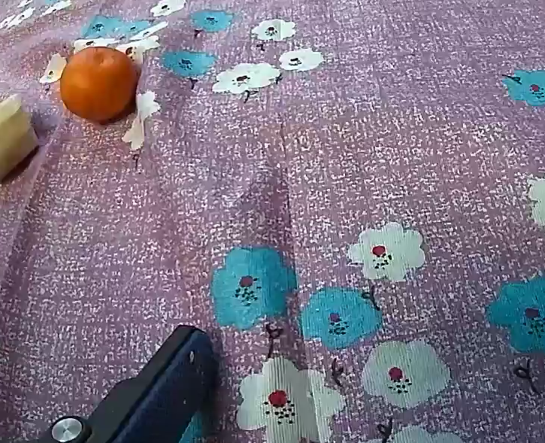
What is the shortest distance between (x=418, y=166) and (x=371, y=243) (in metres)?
0.032

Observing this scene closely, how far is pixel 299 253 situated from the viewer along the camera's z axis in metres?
0.133

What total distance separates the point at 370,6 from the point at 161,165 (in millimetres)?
121

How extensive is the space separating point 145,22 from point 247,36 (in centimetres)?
7.2

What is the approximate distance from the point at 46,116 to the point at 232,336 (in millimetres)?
151

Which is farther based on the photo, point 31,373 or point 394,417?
point 31,373

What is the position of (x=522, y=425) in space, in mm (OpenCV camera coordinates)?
(56, 51, 91)

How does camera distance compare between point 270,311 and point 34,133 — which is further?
point 34,133

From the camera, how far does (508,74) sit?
155mm

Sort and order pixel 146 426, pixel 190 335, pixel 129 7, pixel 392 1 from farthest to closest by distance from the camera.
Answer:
pixel 129 7
pixel 392 1
pixel 190 335
pixel 146 426

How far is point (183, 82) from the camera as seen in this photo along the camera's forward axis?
187 mm

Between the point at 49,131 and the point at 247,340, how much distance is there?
0.463ft

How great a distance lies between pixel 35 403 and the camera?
12.6 cm

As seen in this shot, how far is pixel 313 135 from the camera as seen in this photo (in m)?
0.157

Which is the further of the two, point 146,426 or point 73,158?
point 73,158

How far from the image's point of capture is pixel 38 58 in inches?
9.29

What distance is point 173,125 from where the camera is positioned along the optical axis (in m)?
0.172

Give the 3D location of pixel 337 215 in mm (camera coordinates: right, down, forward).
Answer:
(19, -2, 137)

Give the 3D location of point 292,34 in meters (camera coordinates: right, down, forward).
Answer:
(0.006, -0.082, 0.196)

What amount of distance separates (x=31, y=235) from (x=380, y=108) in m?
0.141

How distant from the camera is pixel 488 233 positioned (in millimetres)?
122

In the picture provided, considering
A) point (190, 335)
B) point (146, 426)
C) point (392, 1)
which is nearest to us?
point (146, 426)

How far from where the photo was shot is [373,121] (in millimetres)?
155
